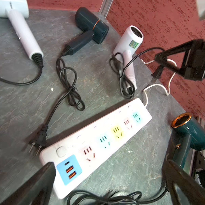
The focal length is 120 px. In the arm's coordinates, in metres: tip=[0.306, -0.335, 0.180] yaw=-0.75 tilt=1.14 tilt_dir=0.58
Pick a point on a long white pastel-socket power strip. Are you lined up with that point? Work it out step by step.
Long white pastel-socket power strip: at (117, 132)
Going straight down, the gripper lands at: (73, 177)
Gap right in the image ≈ 0.090 m
Gap up in the image ≈ 0.090 m
Image right, in the arm's axes = (cos(yaw), sin(yaw)) = (cos(-0.75), sin(-0.75)) = (0.732, -0.682)
Image up, in the arm's axes = (-sin(yaw), cos(yaw)) = (0.682, 0.732)
Move = gap right · image right + gap up · image up = 0.090 · (0.732, -0.682) + 0.090 · (0.682, 0.732) = (0.127, 0.004) m
Goal = tip + move = (0.306, -0.335) + (0.127, 0.004) = (0.433, -0.331) m
Length of the move = √(0.127² + 0.004²) = 0.127 m
Lined up (within 0.02 m)? 0.127 ≥ 0.02, so no
